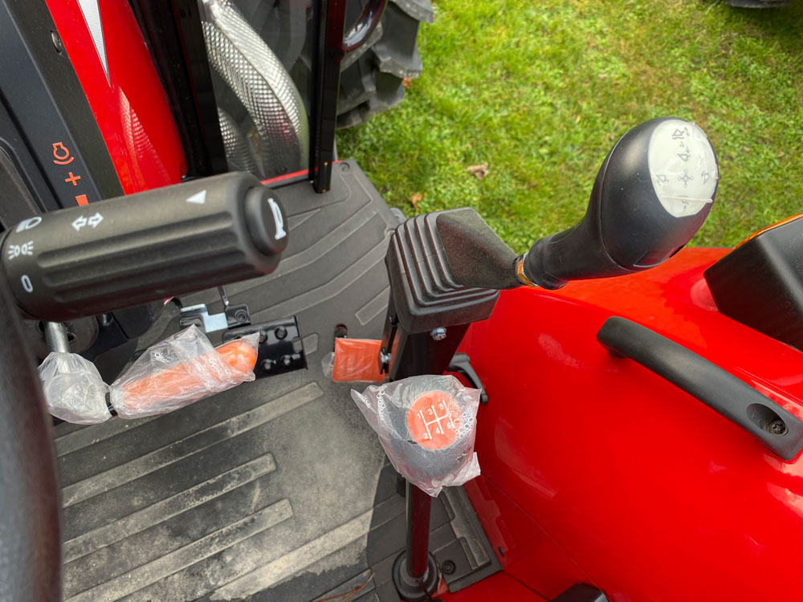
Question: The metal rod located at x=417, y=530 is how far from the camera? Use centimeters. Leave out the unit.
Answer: 62.3

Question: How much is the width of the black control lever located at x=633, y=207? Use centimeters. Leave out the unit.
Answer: 5.9

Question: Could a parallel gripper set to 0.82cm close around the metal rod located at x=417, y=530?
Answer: no

